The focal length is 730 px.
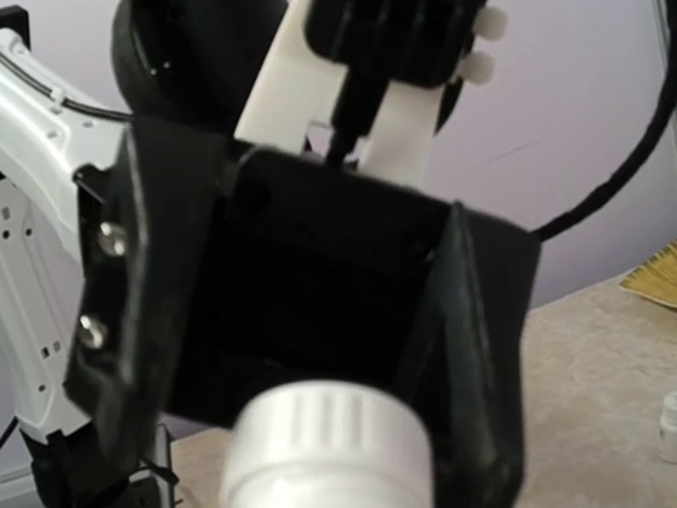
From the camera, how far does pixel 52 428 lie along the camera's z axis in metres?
0.51

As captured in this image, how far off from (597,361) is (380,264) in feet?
1.95

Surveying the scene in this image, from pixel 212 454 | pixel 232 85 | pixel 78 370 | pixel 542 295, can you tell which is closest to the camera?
pixel 78 370

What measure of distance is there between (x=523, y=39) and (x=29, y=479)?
0.75 m

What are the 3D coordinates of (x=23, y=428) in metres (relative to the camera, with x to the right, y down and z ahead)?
(-0.238, 0.133, 0.523)

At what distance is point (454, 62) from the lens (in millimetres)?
163

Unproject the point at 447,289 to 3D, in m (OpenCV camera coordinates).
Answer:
(0.023, 0.008, 0.152)

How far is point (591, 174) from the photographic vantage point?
34.95 inches

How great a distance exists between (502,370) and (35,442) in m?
0.49

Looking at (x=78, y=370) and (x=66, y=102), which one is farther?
(x=66, y=102)

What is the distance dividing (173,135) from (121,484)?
50.3 centimetres

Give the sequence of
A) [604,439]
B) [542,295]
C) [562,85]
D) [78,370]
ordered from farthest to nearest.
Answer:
[542,295] > [562,85] > [604,439] > [78,370]

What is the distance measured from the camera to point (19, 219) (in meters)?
0.48

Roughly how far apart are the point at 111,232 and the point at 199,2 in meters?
0.11

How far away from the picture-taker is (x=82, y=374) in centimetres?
15.0

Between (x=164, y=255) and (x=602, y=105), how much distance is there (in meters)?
0.85

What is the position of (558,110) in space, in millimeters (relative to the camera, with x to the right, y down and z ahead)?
(265, -172, 853)

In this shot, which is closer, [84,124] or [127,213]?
[127,213]

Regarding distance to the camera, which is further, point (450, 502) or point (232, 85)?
point (232, 85)

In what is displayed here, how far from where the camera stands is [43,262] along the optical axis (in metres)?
0.51

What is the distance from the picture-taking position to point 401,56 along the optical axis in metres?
0.16

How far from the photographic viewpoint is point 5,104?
1.135 feet

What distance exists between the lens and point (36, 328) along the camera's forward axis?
49.5cm
